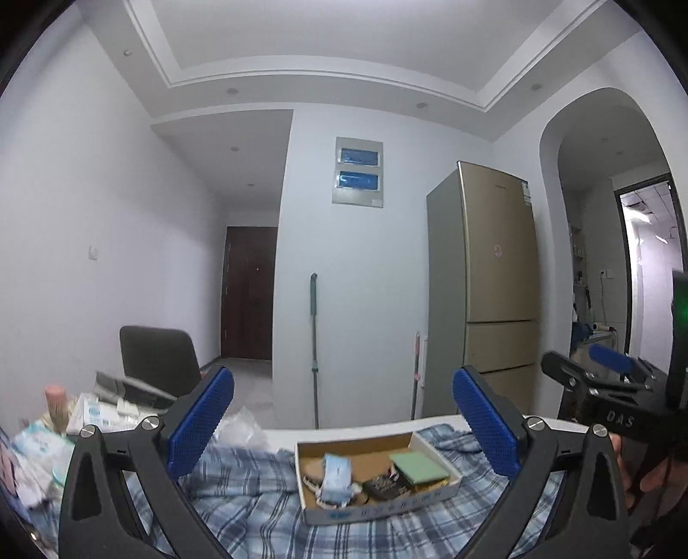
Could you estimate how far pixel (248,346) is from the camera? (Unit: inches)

About 155.6 inches.

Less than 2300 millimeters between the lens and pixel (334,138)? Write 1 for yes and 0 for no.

1

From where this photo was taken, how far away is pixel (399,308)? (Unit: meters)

About 1.585 meters.

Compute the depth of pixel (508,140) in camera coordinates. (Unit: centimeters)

About 159.0 centimeters.

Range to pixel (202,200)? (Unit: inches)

About 115.3 inches.

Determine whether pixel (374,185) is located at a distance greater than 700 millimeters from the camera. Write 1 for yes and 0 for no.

1

